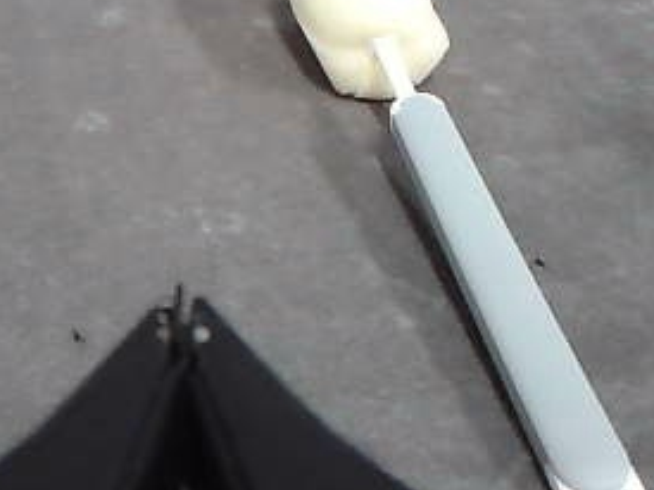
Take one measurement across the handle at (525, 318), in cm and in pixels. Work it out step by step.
Physical span ≈ 1.9 cm
Endpoints: (486, 338), (548, 307)
Span in pixels = sqrt((548 - 486)^2 + (338 - 307)^2) = 69 px
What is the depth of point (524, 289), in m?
0.298
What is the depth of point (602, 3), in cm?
50.5
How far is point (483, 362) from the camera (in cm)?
29.7
